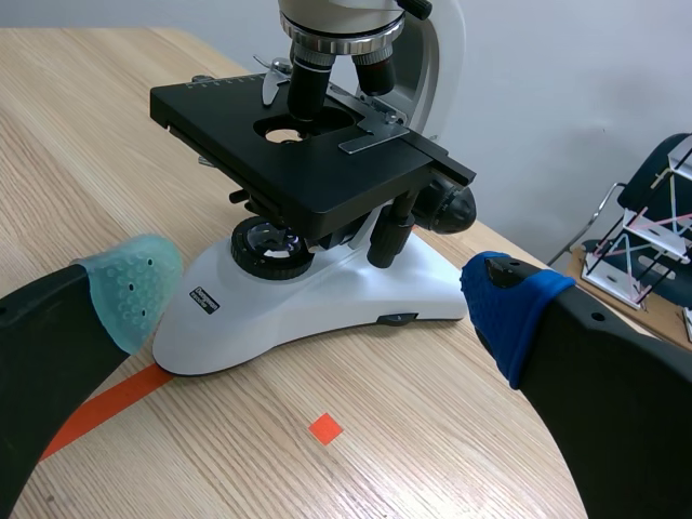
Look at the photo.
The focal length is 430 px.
- the microscope at <324, 194> distance from viewpoint: 213 mm
- proximity winner pixel <507, 123> vs pixel <44, 421>: pixel <44, 421>
- closest between pixel <135, 189> and pixel <247, 159>: pixel <247, 159>
- camera range to pixel <84, 310>: 90 mm
- proximity winner pixel <102, 31> vs pixel <248, 491>: pixel <248, 491>
- true distance the microscope at <324, 194> to pixel <135, 189>: 330 mm
- Euclidean distance pixel <507, 123> to pixel <84, 310>: 1389 mm
